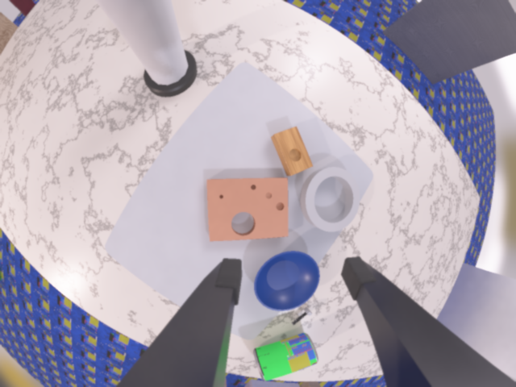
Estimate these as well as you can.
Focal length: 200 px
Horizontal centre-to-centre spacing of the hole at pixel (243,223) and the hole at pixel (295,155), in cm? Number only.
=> 12.8
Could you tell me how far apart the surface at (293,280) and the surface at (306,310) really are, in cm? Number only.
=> 7.3
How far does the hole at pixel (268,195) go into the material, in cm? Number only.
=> 0.3
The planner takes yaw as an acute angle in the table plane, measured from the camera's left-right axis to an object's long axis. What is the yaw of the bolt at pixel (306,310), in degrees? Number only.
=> 41
